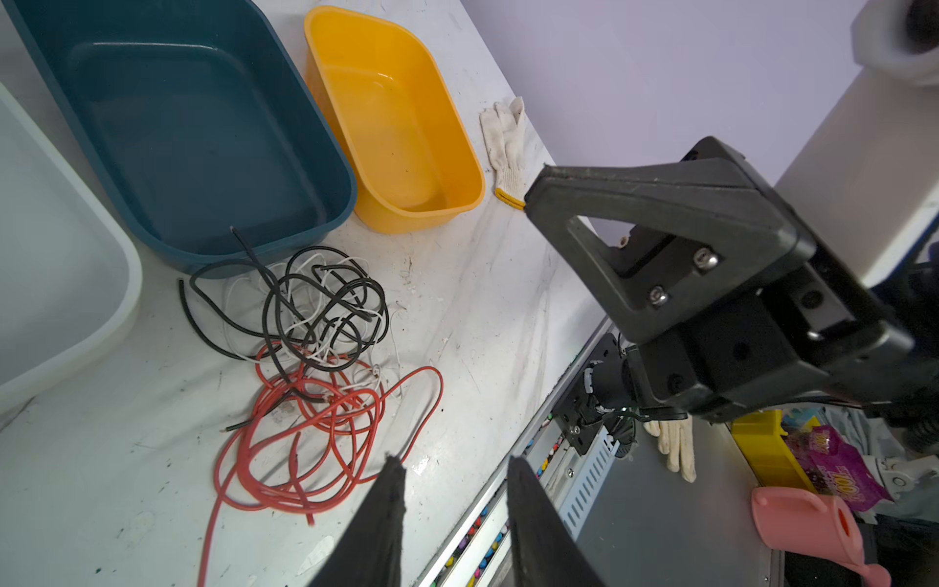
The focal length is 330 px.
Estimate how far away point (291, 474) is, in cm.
26.7
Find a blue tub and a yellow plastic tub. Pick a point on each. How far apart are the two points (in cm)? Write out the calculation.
Blue tub: pixel (181, 92), depth: about 30.6 cm
Yellow plastic tub: pixel (373, 74), depth: about 44.3 cm
Offset in the image plane: about 17.3 cm
Depth offset = 44.3 - 30.6 = 13.7 cm
Distance = sqrt(offset in the image plane^2 + depth offset^2) = sqrt(17.3^2 + 13.7^2) = 22.1 cm
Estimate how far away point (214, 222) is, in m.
0.289
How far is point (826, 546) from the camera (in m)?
0.561
